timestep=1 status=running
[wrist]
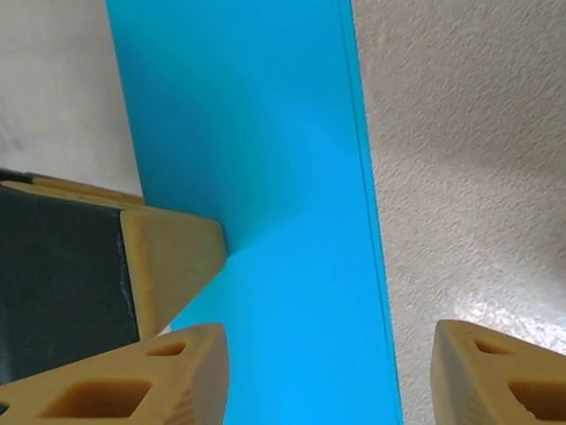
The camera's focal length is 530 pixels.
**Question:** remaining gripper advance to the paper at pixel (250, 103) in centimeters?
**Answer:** 7.8 cm

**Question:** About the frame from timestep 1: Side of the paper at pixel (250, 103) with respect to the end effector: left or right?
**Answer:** left

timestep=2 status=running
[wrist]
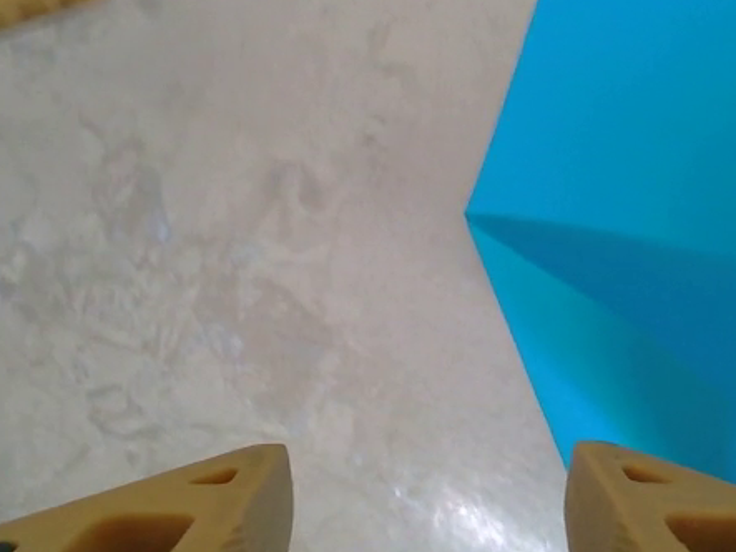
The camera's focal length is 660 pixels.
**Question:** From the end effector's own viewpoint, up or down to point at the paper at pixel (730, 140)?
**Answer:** up

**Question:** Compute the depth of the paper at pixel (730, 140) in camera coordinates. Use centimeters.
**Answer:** 15.0 cm

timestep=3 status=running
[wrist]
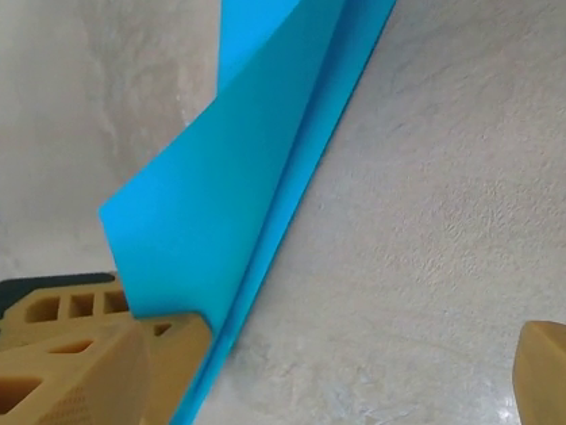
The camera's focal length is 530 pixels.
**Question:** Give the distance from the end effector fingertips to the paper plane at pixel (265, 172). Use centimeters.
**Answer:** 7.5 cm

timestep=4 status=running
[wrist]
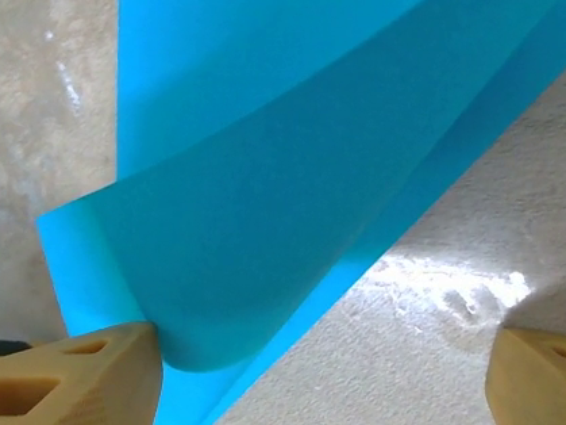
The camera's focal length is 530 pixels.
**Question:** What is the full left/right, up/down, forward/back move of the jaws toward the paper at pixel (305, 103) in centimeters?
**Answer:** left: 0.4 cm, up: 4.1 cm and forward: 1.2 cm

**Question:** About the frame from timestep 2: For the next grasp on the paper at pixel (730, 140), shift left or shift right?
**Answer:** right

